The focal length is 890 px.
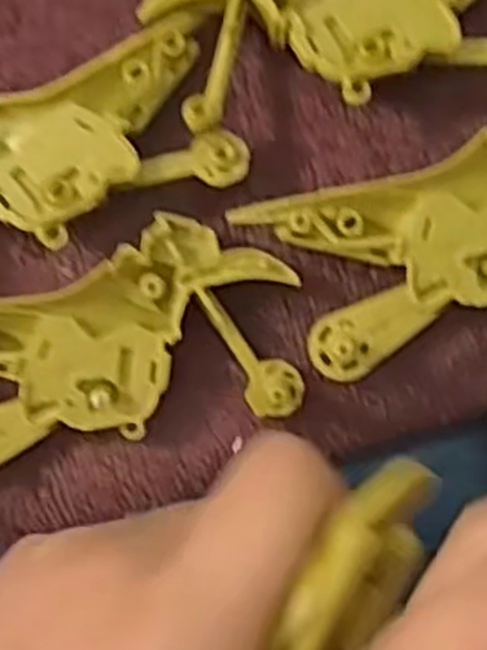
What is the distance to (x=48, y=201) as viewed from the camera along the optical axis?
21.8 centimetres

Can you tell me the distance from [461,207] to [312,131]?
4.2cm

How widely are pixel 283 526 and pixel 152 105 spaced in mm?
117

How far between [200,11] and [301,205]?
0.188ft

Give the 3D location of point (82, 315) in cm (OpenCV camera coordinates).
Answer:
(-4.1, -0.3, 22.7)

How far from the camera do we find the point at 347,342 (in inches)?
8.99

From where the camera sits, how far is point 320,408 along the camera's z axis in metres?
0.236

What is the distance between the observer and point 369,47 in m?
0.213

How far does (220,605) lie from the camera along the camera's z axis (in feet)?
0.487

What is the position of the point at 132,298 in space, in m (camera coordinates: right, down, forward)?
(-0.028, -0.007, 0.228)

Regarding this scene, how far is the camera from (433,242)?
0.222 meters

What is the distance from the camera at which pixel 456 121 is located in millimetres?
227

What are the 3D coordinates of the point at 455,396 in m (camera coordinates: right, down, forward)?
(0.056, 0.019, 0.241)

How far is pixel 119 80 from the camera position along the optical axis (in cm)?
22.2

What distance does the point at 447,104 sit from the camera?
8.94 inches

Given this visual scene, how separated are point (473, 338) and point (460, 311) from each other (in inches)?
0.41

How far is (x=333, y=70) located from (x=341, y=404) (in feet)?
0.280
